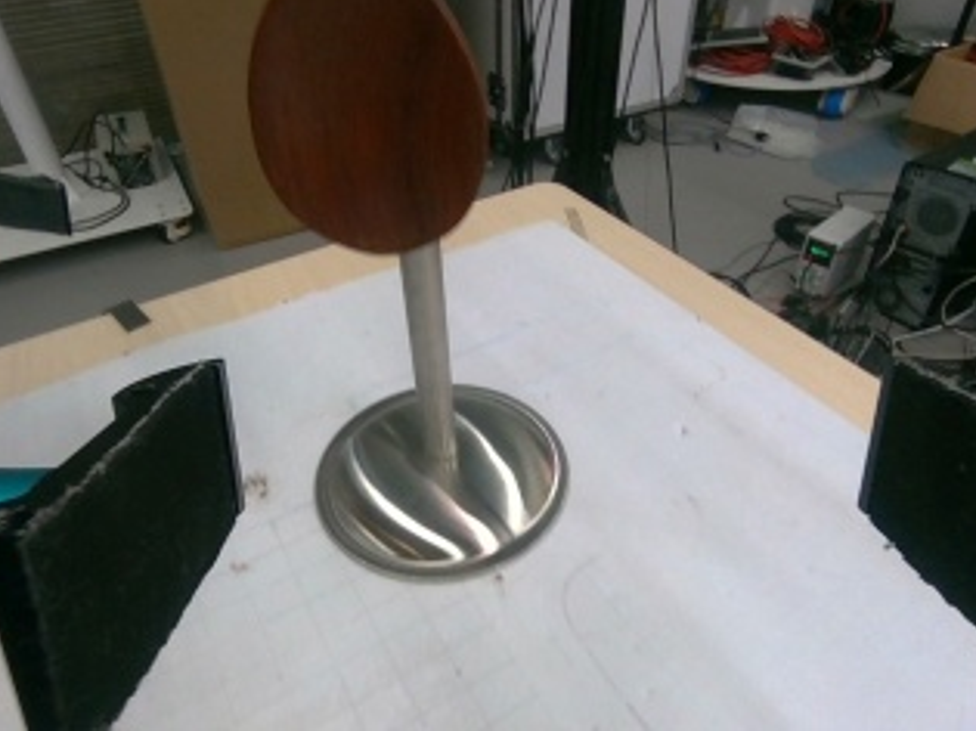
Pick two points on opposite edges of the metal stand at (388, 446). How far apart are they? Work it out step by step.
True size ≈ 12.3 cm
Opposite edges: (318, 489), (482, 390)
Size in pixels = √((482 − 318)² + (489 − 390)²) = 192 px
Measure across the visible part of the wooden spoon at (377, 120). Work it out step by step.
True size ≈ 7.0 cm
Opposite edges: (252, 120), (484, 120)
Size in pixels = 484 − 252 = 232 px
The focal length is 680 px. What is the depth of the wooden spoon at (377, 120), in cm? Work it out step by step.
Distance = focal length × true size / size in pixels = 680 × 7.0 / 232 = 20.5 cm
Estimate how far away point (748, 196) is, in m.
2.087
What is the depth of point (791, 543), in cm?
35.3
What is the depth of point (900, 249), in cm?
147.8
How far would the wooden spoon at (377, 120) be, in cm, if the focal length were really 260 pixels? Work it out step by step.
Distance = focal length × true size / size in pixels = 260 × 7.0 / 232 = 7.8 cm
